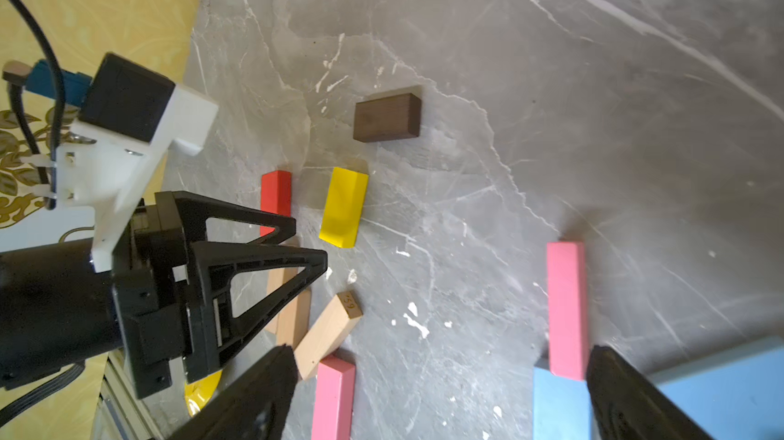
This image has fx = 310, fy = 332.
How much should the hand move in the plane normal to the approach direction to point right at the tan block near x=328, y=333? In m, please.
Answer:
In the end effector's frame, pointing the fingers straight at the tan block near x=328, y=333 calls for a shift of 0.087 m left and 0.124 m down.
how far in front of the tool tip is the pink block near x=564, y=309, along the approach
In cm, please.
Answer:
The remaining forward travel before the fingers are even with the pink block near x=564, y=309 is 4.9 cm.
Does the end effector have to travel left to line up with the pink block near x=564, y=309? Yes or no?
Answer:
no
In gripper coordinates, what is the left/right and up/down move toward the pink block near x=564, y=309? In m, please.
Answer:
The alignment correction needed for the pink block near x=564, y=309 in gripper coordinates is 0.063 m right and 0.031 m down.
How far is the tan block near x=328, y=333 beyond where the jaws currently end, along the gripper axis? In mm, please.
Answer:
The approach-axis offset between the TCP and the tan block near x=328, y=333 is 112 mm.
